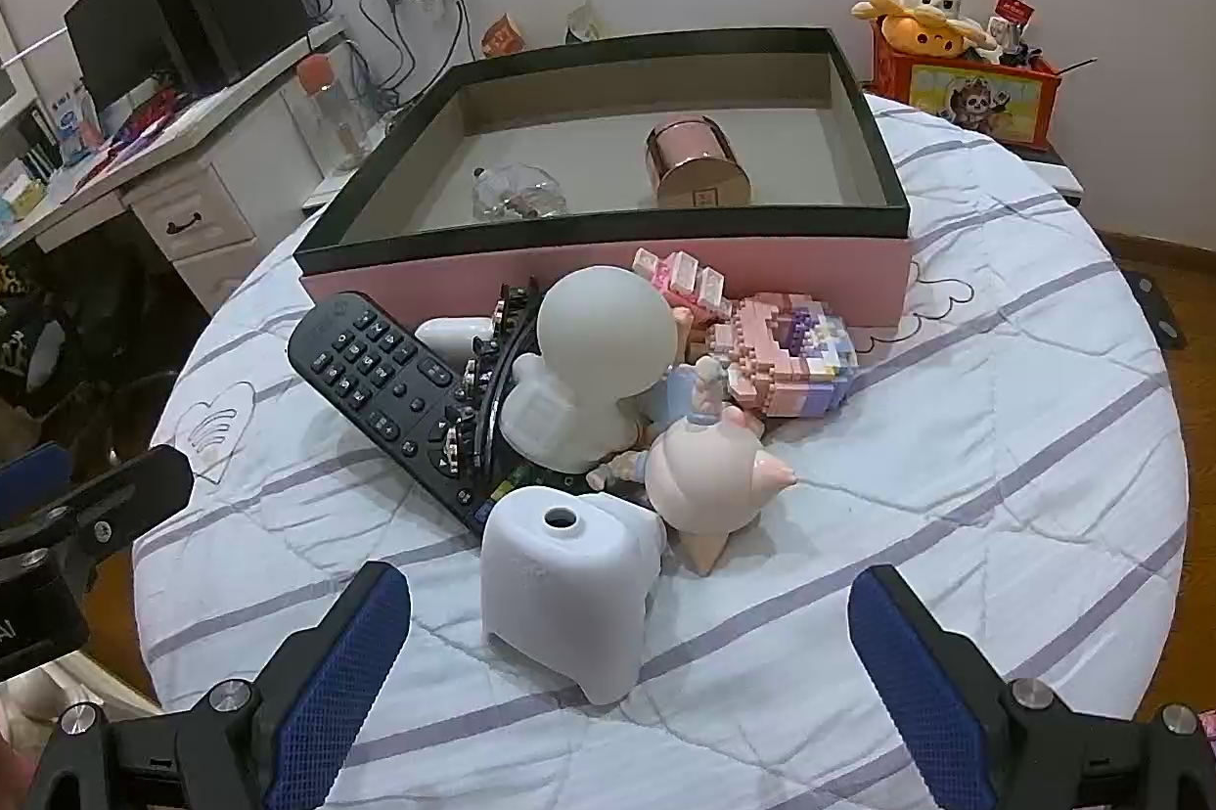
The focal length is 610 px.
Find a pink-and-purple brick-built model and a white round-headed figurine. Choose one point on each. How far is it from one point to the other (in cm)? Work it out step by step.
Pink-and-purple brick-built model: pixel (790, 359), depth ≈ 20.9 cm
White round-headed figurine: pixel (606, 333), depth ≈ 18.8 cm
Gap across the image ≈ 6.5 cm
Depth gap = 20.9 − 18.8 = 2.1 cm
Distance = √(gap across the image² + depth gap²) = √(6.5² + 2.1²) = 6.8 cm
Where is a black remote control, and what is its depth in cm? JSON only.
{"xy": [399, 394], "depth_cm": 21.9}
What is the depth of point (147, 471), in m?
0.12
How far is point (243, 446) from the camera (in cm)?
26.2
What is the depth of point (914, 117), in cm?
34.6
